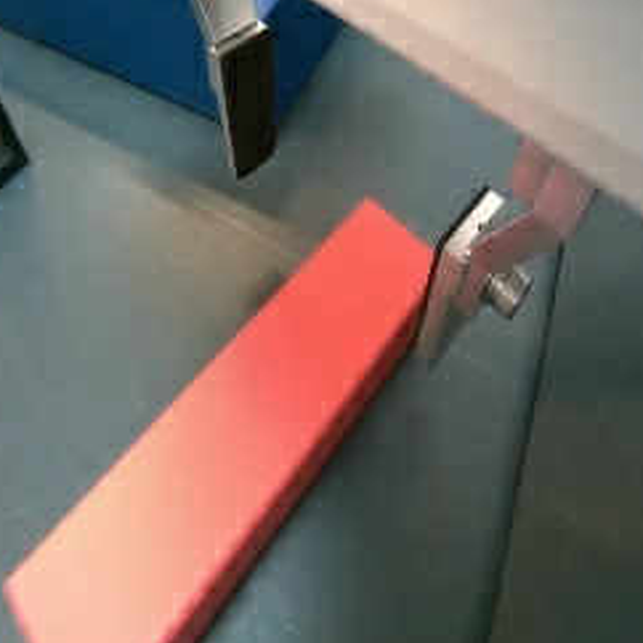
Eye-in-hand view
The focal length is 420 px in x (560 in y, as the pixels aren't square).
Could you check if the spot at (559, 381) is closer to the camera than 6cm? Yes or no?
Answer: no
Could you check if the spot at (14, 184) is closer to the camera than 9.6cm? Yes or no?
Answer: no
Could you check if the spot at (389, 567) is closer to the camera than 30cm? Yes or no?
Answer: yes
